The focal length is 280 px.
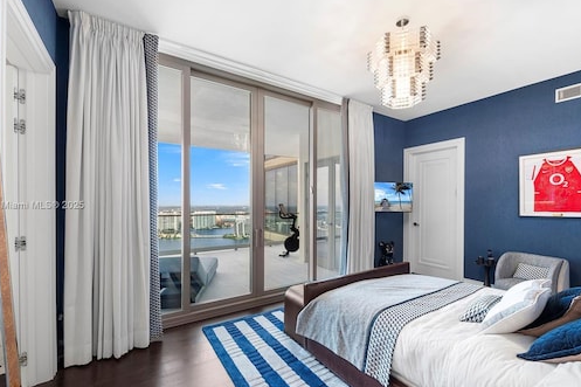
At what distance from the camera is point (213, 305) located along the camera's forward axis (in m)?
3.15

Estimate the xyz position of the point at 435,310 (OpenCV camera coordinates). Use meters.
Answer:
(0.98, 0.78, 1.74)

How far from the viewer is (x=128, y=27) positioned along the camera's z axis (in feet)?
8.49

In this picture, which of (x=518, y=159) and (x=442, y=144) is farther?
(x=442, y=144)

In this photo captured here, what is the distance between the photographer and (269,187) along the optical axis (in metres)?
3.62

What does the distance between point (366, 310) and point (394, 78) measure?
6.10 ft

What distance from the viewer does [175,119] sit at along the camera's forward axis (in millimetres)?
3034

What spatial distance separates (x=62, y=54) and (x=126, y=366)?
102 inches

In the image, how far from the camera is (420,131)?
15.6 ft

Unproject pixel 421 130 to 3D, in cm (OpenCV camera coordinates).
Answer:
(233, -110, 474)

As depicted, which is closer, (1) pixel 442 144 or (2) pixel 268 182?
(2) pixel 268 182

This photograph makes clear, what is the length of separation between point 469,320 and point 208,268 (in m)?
2.64

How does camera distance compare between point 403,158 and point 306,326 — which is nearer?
point 306,326

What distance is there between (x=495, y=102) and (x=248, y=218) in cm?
377

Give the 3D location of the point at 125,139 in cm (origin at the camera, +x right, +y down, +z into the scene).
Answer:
(-138, -45, 246)

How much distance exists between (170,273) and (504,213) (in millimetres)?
4337

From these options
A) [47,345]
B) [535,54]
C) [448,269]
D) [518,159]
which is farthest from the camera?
[448,269]

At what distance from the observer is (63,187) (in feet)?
7.80

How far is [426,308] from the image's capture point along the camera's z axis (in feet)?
5.78

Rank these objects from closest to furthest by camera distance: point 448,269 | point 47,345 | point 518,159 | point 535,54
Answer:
point 47,345 → point 535,54 → point 518,159 → point 448,269

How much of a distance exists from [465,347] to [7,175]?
280 cm

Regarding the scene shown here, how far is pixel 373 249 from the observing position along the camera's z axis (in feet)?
13.8

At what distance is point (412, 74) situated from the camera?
7.33 feet
